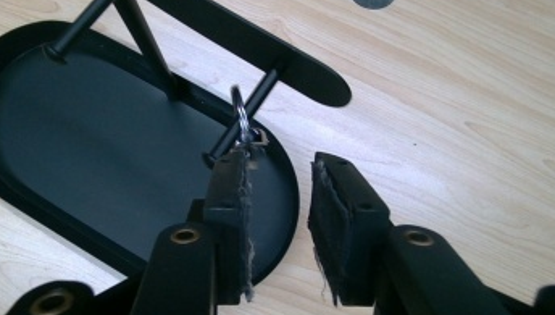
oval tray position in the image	(71, 138)
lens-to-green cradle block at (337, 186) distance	Green cradle block not visible.
